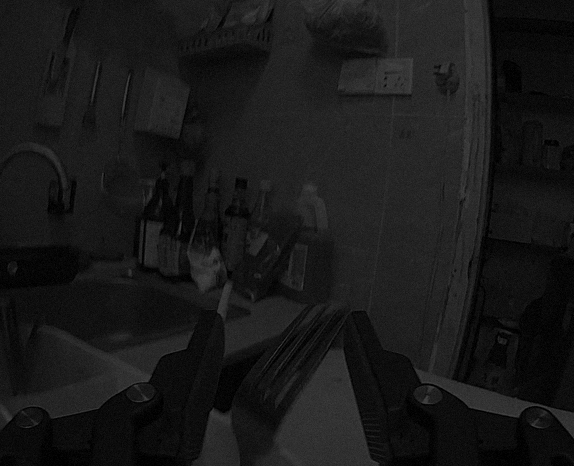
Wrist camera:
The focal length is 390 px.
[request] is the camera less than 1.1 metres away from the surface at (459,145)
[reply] Yep
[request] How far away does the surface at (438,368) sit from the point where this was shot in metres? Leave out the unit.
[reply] 0.737
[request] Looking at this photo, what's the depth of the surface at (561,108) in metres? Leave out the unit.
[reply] 1.573
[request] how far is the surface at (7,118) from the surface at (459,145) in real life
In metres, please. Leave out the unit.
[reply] 0.932
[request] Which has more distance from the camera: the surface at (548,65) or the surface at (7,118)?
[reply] surface at (548,65)
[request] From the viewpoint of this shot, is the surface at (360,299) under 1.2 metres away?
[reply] Yep
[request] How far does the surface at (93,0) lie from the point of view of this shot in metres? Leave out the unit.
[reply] 0.710
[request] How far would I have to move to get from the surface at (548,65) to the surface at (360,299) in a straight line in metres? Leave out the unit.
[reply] 1.834
